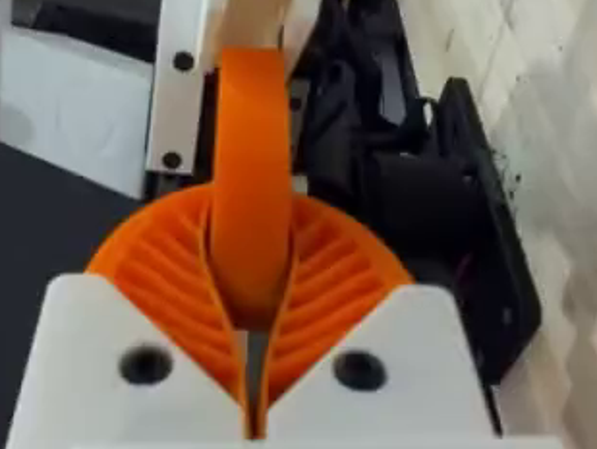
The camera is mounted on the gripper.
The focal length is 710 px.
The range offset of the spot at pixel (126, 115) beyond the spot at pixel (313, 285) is 5.1 inches.
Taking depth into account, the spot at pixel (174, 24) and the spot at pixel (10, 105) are 4.3 inches apart.
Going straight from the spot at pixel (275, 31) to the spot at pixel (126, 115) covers 3.9 inches.
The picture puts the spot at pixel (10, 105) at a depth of 12.5 inches.
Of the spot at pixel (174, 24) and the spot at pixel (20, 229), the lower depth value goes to the spot at pixel (174, 24).
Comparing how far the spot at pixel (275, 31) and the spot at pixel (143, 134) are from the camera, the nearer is the spot at pixel (275, 31).
